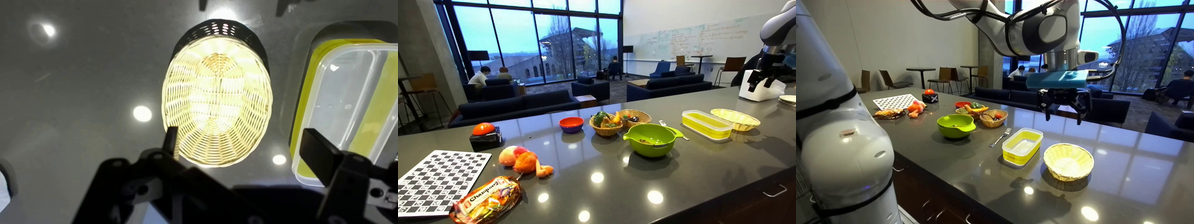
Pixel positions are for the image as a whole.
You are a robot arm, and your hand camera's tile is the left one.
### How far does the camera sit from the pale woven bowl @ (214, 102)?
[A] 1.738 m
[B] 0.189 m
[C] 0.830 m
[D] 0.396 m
[D] 0.396 m

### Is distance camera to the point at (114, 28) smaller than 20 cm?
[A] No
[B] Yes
[A] No

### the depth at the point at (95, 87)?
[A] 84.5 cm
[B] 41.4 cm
[B] 41.4 cm

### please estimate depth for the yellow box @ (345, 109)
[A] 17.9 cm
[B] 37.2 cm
[B] 37.2 cm

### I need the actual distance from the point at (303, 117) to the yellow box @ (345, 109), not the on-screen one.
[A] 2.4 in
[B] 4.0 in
[B] 4.0 in

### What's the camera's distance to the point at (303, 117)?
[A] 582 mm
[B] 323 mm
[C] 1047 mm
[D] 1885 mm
[B] 323 mm

